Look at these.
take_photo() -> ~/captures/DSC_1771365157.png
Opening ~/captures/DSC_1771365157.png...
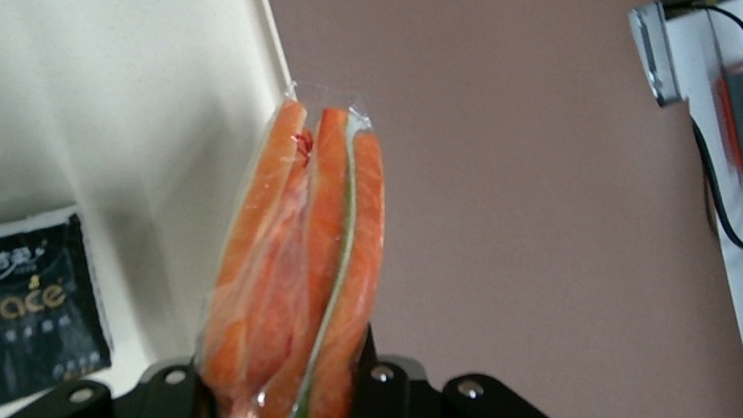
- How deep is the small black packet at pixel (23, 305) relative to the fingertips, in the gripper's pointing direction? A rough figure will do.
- Approx. 53mm
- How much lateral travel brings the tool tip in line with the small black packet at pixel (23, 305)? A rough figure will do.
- Left 118mm
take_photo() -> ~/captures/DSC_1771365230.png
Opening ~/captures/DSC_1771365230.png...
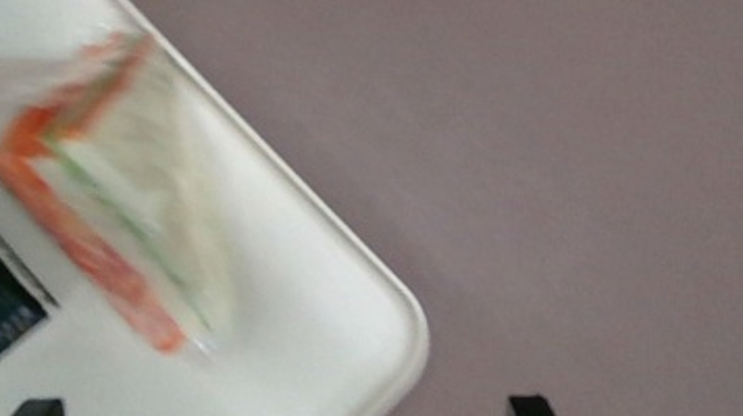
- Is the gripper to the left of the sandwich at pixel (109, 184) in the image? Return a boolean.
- False
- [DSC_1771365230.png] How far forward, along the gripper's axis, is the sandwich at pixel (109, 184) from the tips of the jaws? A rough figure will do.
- Approx. 146mm
